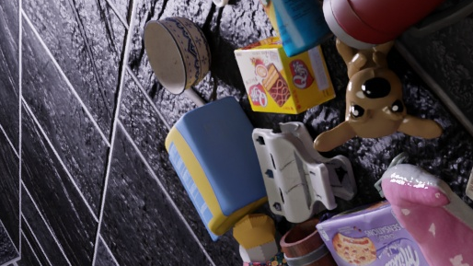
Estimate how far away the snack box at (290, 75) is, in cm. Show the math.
Edges: (245, 88), (325, 61)
Actual size ≈ 10.3 cm
Apparent size = √((325 − 245)² + (88 − 61)²) = 84 px
Focal length ≈ 840 px
Depth = focal length × actual size / apparent size = 840 × 10.3 / 84 = 103.0 cm
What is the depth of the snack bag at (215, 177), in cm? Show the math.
Edges: (192, 109), (248, 213)
Actual size ≈ 17.4 cm
Apparent size = √((248 − 192)² + (213 − 109)²) = 118 px
Depth = focal length × actual size / apparent size = 840 × 17.4 / 118 = 123.9 cm
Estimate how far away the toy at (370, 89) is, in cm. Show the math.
Edges: (316, 136), (440, 136)
Actual size ≈ 12.9 cm
Apparent size = 440 − 316 = 124 px
Depth = focal length × actual size / apparent size = 840 × 12.9 / 124 = 87.4 cm
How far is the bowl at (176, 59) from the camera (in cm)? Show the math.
Edges: (176, 16), (176, 94)
Actual size ≈ 11.3 cm
Apparent size = 94 − 16 = 78 px
Depth = focal length × actual size / apparent size = 840 × 11.3 / 78 = 121.7 cm
